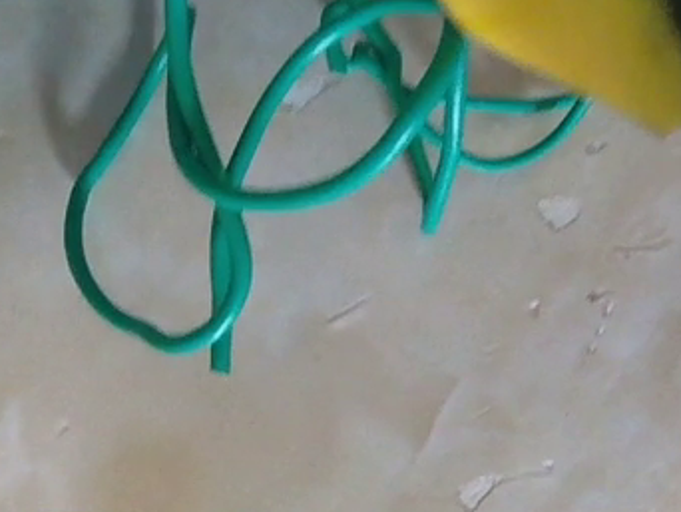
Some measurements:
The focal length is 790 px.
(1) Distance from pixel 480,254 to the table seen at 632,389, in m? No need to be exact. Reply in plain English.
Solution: The 3D distance between the table seen at 632,389 and pixel 480,254 comes to 0.04 m.
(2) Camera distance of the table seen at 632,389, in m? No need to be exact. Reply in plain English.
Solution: Relative to the camera, the table seen at 632,389 sits at a depth of 0.14 m.
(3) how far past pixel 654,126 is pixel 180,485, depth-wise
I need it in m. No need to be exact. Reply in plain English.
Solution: The depth of pixel 180,485 minus the depth of pixel 654,126 comes out to 0.07 m.
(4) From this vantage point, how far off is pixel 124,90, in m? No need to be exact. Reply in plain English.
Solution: In this image, the depth of pixel 124,90 is roughly 0.15 m.
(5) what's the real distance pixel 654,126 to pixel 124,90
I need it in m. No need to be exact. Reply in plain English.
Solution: From pixel 654,126 to pixel 124,90 it is 0.11 m.
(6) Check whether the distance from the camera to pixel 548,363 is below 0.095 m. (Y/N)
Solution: N
